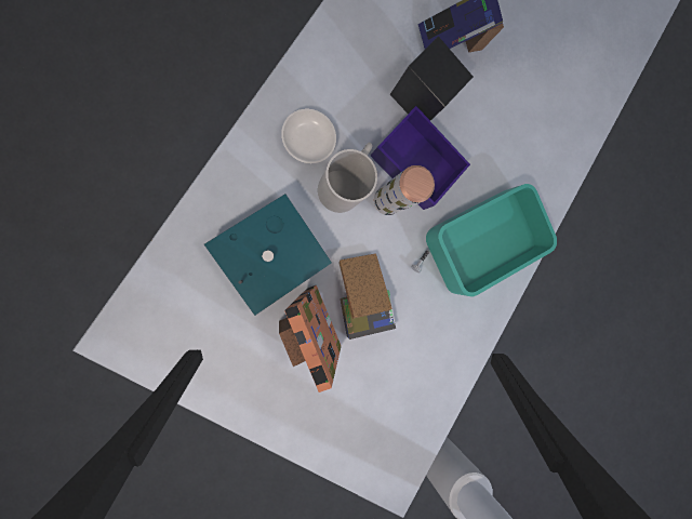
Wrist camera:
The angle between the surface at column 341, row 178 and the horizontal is 0 deg.
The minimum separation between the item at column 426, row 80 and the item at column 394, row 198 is 0.13 metres.
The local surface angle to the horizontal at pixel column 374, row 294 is 20 deg.
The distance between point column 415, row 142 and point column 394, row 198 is 0.17 metres.
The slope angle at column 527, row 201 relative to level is 90 deg.
